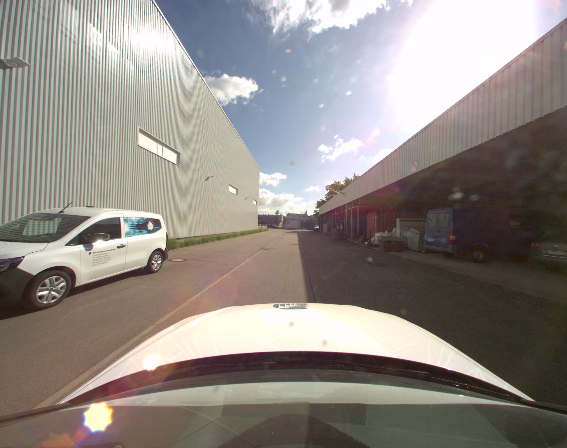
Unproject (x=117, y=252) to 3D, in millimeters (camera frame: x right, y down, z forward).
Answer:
(-3935, 679, 4910)

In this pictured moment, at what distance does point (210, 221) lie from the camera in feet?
72.7

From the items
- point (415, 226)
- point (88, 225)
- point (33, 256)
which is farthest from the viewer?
point (415, 226)

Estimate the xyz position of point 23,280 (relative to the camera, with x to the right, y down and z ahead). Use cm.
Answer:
(-406, 87, 326)

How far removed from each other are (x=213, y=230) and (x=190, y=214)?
5.32 m

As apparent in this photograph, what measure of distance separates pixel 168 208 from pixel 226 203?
1233cm

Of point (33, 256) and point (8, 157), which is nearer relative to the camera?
point (33, 256)

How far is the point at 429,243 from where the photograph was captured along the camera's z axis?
1011 centimetres

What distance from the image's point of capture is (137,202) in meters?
12.0

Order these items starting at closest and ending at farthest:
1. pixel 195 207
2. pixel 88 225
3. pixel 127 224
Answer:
1. pixel 88 225
2. pixel 127 224
3. pixel 195 207

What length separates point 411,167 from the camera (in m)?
9.88

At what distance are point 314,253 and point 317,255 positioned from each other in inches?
21.6

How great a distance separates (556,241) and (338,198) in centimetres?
2087

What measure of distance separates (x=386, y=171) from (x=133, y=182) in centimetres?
1440

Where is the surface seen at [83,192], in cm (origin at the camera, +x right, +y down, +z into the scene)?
(-858, -124, 893)

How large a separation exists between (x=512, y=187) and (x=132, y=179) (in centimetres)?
2586

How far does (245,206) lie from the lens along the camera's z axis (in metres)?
36.9

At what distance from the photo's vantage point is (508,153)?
10.4m

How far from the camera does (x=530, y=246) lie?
23.3ft

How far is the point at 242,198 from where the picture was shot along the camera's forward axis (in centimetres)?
3474

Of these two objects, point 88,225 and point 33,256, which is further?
point 88,225

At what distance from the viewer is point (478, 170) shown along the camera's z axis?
1305 centimetres

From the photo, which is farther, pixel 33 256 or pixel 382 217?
pixel 382 217
